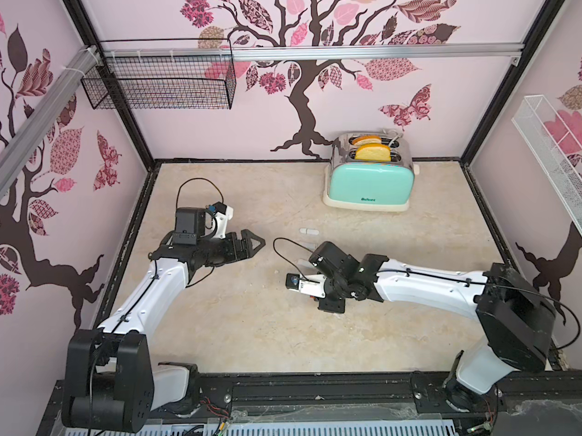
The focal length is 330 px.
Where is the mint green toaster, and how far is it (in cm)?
(366, 173), 98.3 cm
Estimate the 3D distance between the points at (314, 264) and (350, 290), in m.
0.098
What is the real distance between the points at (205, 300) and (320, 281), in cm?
34.3
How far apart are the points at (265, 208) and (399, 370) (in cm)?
59.0
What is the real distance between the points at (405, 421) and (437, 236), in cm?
51.3
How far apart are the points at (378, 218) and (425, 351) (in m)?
0.400
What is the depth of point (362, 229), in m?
1.049
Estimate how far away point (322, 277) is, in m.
0.779
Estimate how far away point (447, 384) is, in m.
0.677
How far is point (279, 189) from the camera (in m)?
1.156
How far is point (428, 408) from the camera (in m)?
0.736
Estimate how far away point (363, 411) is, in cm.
74.1
